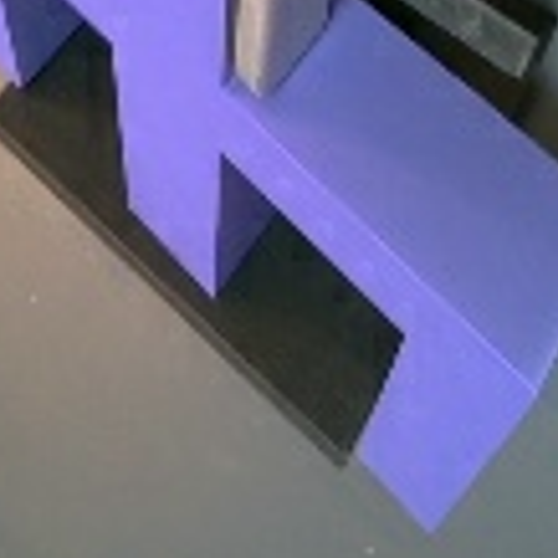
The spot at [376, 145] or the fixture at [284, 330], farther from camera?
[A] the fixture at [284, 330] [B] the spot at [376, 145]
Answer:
A
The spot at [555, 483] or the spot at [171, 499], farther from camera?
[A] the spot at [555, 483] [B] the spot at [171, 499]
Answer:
B
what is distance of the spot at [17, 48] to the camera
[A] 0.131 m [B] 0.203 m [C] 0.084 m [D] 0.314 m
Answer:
B
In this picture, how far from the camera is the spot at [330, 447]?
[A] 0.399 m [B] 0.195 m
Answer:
B
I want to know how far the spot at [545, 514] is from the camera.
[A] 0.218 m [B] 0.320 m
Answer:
A
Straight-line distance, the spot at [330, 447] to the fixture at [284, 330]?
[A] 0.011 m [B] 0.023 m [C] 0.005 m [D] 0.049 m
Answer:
B
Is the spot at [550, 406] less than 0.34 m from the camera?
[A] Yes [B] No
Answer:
A
